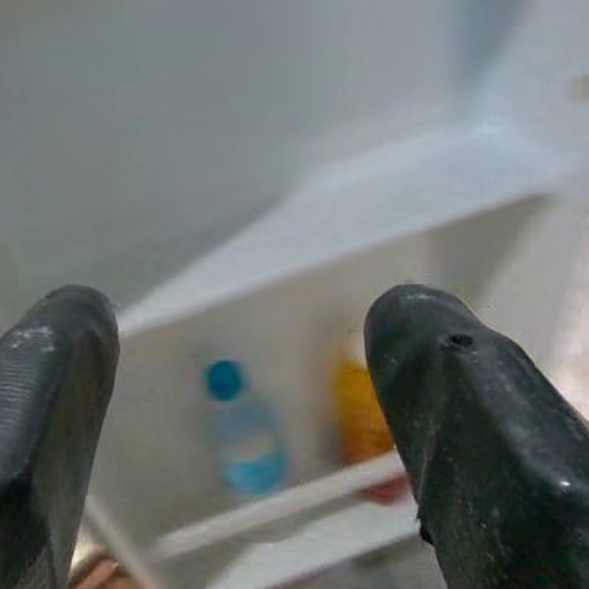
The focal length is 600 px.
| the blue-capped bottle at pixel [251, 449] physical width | 50 mm |
